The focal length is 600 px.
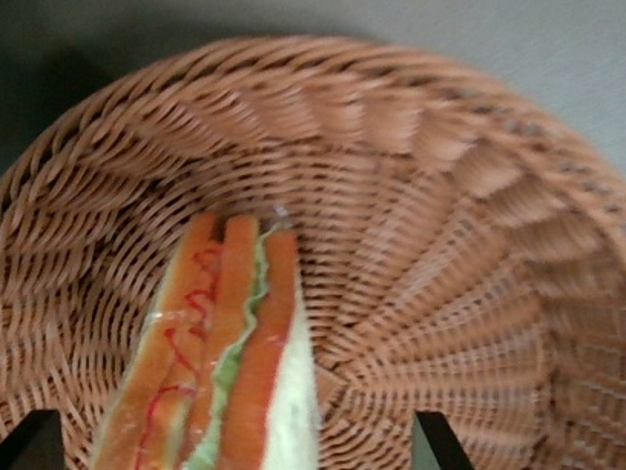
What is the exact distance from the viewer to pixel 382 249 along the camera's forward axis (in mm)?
248

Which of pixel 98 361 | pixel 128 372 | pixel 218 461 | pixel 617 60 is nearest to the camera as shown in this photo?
pixel 218 461

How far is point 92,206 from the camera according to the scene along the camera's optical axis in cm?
23.5

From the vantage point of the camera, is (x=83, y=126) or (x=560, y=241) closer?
(x=83, y=126)

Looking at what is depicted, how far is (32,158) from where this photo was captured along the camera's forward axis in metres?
0.202

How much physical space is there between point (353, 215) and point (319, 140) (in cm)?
3.4

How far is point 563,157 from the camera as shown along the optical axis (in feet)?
0.640

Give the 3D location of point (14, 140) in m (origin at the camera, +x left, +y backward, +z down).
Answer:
(0.133, -0.257, -0.042)

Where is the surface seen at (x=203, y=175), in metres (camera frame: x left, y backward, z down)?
(0.046, -0.245, -0.024)

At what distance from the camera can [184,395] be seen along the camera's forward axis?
166 mm

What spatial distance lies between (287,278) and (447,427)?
87 mm

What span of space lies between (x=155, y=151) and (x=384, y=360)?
0.423ft

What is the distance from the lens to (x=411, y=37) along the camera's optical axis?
24.1 centimetres

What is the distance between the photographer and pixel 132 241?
254 mm

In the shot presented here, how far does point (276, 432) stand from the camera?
0.170 meters

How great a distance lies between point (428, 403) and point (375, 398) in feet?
0.077

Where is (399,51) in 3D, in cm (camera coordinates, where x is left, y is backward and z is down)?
(-2.7, -18.7, -5.8)

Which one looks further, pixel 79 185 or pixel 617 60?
pixel 617 60

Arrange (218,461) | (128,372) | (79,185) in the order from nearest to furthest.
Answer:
(218,461), (128,372), (79,185)

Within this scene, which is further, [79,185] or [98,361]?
[98,361]

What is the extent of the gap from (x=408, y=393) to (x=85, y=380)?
149 millimetres

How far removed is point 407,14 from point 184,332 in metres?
0.152

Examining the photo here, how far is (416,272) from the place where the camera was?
249 millimetres
